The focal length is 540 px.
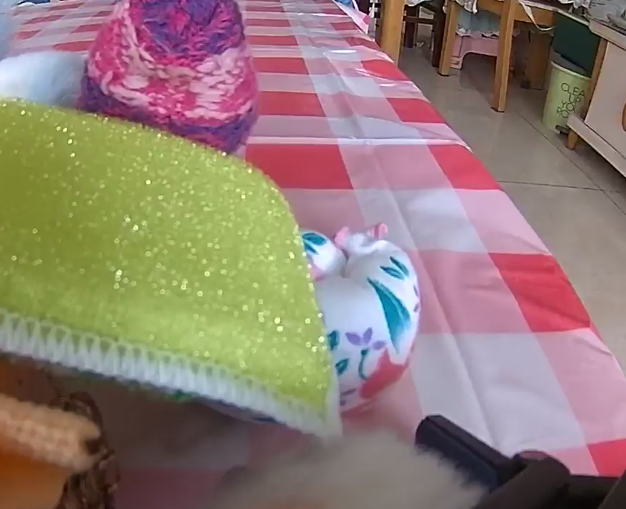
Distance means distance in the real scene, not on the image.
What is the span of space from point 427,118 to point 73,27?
0.49m

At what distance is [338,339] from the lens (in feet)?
0.43

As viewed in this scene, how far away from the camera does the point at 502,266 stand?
0.738 feet

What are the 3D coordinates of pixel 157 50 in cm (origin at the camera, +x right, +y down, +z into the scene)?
(-3.9, -5.4, 12.8)

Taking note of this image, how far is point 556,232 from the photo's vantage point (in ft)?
3.75

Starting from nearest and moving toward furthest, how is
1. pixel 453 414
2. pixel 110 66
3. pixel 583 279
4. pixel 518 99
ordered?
pixel 110 66, pixel 453 414, pixel 583 279, pixel 518 99

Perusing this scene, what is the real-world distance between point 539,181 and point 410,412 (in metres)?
1.34

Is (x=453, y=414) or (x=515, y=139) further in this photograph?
(x=515, y=139)

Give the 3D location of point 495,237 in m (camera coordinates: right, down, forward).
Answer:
(0.086, -0.009, 0.244)

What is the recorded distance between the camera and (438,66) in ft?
6.99

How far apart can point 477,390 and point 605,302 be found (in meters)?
0.94

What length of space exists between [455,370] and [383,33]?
201.7 centimetres

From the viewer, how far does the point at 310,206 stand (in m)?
0.25

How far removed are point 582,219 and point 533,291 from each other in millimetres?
1153

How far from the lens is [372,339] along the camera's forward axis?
0.446 ft

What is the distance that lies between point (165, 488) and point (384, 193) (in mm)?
185

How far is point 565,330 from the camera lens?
194 mm

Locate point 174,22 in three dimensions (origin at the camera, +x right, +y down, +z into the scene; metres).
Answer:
(-0.035, -0.063, 0.132)

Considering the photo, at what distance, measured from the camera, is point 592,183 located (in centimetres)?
137.2

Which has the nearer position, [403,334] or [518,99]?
[403,334]

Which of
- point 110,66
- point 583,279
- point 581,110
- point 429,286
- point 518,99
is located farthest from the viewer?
point 518,99

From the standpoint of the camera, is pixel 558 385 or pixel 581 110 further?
pixel 581 110

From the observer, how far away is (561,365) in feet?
0.58
